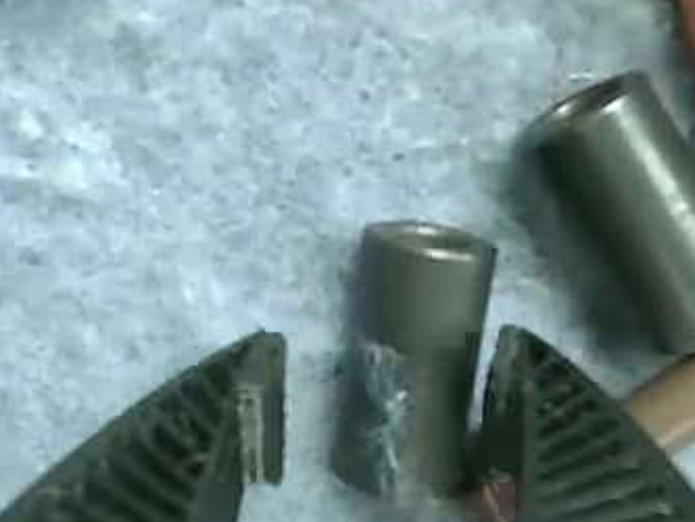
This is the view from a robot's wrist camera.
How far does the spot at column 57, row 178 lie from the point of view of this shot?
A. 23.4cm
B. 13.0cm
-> B.
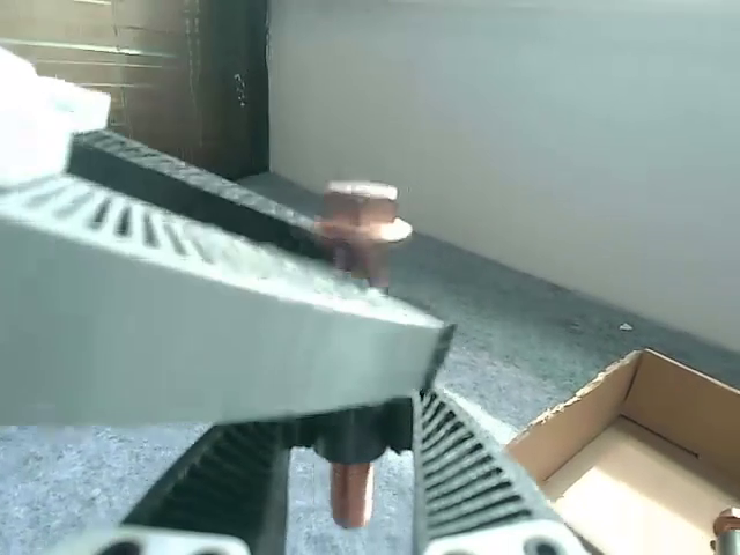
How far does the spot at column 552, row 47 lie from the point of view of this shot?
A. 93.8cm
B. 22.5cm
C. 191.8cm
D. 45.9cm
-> D.
